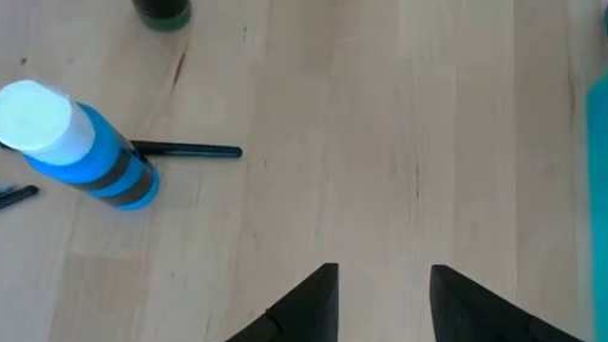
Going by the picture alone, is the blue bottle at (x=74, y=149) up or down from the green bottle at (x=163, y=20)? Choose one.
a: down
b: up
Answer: a
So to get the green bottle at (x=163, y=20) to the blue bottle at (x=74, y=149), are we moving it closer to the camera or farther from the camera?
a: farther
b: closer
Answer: b
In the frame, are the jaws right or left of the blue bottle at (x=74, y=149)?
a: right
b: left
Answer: a
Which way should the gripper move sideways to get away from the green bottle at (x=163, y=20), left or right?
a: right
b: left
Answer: a
